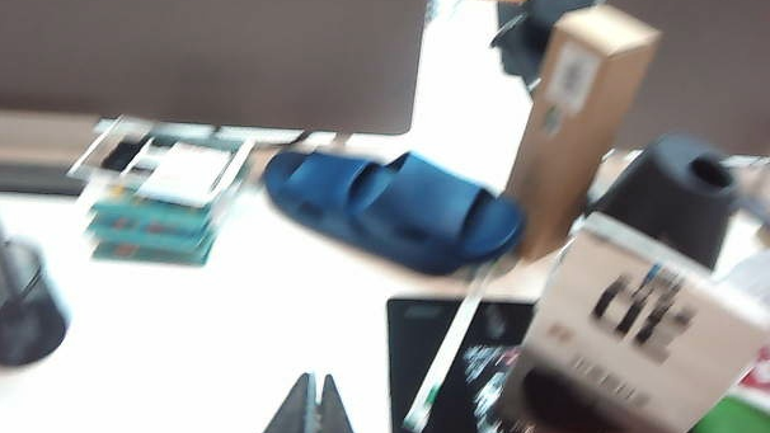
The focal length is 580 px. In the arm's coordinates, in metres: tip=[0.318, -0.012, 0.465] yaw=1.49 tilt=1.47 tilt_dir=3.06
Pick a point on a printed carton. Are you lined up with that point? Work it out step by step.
Printed carton: pixel (637, 349)
Where the gripper would land if it went straight down: below the picture
Gap right in the picture ≈ 0.197 m
Gap up in the picture ≈ 0.185 m
Picture right, in the arm's axes = (cos(yaw), sin(yaw)) = (cos(1.49), sin(1.49)) = (0.081, 0.997)
Picture up, in the arm's axes = (-sin(yaw), cos(yaw)) = (-0.997, 0.081)
Move = gap right × picture right + gap up × picture up = 0.197 × (0.081, 0.997) + 0.185 × (-0.997, 0.081) = (-0.168, 0.211) m
Target = tip + move = (0.318, -0.012) + (-0.168, 0.211) = (0.150, 0.199) m
Distance to move = √((-0.168)² + 0.211²) = 0.270 m
Lined up (within 0.02 m)? 0.270 ≥ 0.02, so no
